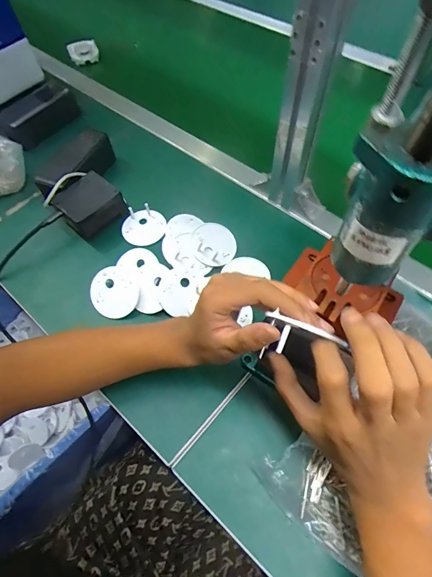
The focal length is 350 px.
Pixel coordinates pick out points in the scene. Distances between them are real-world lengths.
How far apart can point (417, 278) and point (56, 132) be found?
0.59 meters

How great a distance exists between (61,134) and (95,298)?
326mm

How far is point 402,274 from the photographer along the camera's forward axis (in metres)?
0.43

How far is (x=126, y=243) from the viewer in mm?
501

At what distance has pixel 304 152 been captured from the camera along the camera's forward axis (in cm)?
42.0

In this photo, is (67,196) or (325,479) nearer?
(325,479)

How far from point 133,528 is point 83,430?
0.17 meters

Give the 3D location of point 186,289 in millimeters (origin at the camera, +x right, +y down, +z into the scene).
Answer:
(-36, 2, 428)

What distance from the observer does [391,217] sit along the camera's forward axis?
0.19m

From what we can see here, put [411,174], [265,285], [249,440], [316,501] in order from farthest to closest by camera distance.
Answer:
[249,440] → [316,501] → [265,285] → [411,174]

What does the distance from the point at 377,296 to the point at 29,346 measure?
344 mm

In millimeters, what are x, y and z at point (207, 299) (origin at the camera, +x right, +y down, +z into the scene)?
(-7, 9, 279)

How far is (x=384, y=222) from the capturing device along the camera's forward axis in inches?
7.59

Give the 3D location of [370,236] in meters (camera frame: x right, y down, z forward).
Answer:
(0.091, -0.030, 0.205)

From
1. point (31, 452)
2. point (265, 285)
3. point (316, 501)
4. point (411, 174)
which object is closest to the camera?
point (411, 174)

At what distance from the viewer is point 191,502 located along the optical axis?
0.43m

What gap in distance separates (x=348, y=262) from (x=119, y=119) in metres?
0.54

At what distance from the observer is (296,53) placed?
0.34m

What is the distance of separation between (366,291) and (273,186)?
0.23 meters

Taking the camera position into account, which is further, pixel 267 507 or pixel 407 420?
pixel 267 507

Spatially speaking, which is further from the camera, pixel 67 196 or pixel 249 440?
pixel 67 196

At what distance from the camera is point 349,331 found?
0.21 meters

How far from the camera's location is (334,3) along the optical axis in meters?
0.29
